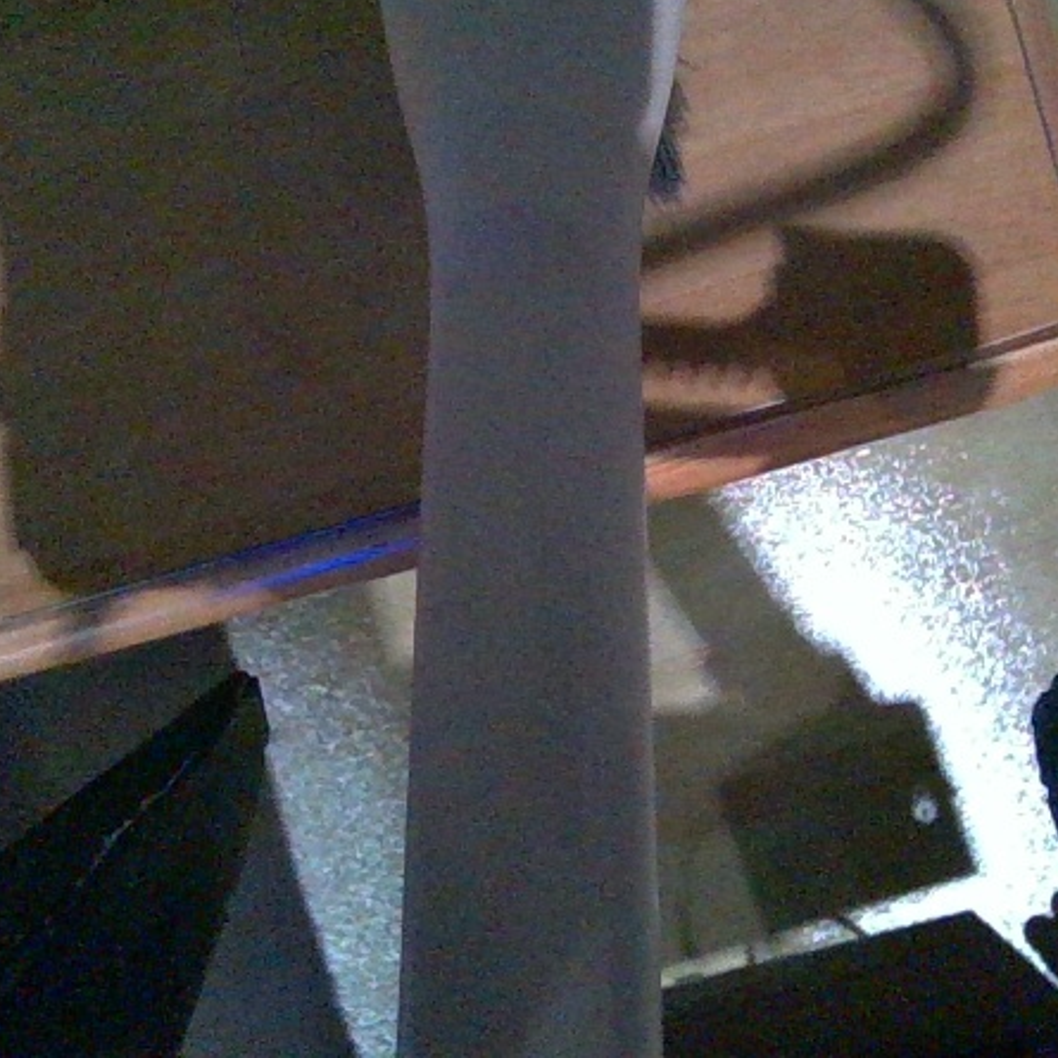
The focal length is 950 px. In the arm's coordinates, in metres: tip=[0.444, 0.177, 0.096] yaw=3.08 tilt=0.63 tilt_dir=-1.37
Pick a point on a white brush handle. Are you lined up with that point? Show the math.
White brush handle: pixel (524, 514)
Where the gripper would land, going straight down: (640, 710)
Error right in the image ≈ -0.011 m
Error up in the image ≈ 0.020 m
Image right, in the arm's axes = (cos(yaw), sin(yaw)) = (cos(3.08), sin(3.08)) = (-0.998, 0.062)
Image up, in the arm's axes = (-sin(yaw), cos(yaw)) = (-0.062, -0.998)
Move = error right × image right + error up × image up = -0.011 × (-0.998, 0.062) + 0.020 × (-0.062, -0.998) = (0.010, -0.021) m
Goal = tip + move = (0.444, 0.177) + (0.010, -0.021) = (0.454, 0.156) m
Length of the move = √(0.010² + (-0.021)²) = 0.023 m
Lined up (within 0.02 m)? 0.023 ≥ 0.02, so no
